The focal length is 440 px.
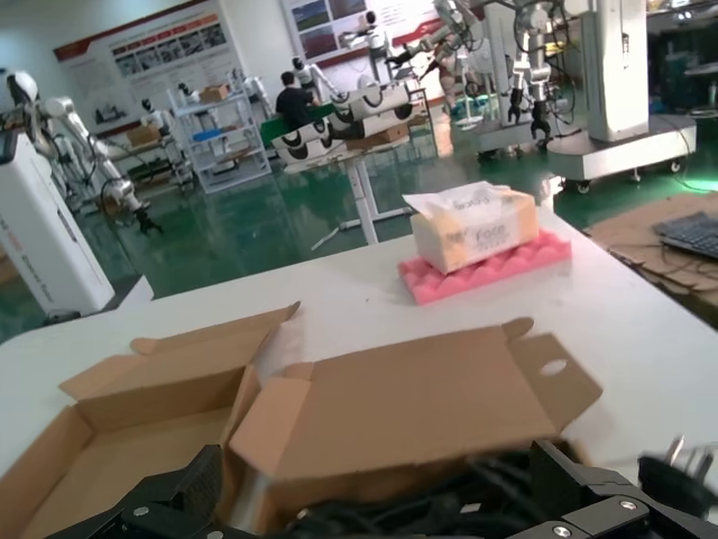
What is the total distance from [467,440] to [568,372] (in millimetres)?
110

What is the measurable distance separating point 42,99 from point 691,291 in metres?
2.841

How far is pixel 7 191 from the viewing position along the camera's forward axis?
1.946 m

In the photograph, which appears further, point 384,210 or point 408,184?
point 408,184

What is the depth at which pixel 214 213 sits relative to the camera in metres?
4.668

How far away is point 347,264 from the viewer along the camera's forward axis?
816 mm

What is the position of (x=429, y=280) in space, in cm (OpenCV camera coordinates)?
(9.6, 1.2, 62.0)

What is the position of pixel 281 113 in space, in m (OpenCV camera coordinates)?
(-0.878, -1.733, 4.822)

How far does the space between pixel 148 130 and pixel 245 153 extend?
1.386 m

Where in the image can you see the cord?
(449, 505)

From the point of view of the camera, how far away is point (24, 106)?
7.189 feet

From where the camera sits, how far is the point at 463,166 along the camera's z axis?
137.65 inches

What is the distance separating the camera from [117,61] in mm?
5534

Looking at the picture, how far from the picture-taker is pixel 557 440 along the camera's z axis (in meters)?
0.320

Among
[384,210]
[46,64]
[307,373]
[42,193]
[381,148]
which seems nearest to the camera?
[307,373]

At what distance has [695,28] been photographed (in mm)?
2694

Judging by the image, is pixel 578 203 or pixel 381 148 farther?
pixel 578 203

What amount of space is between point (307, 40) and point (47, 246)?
4.513m
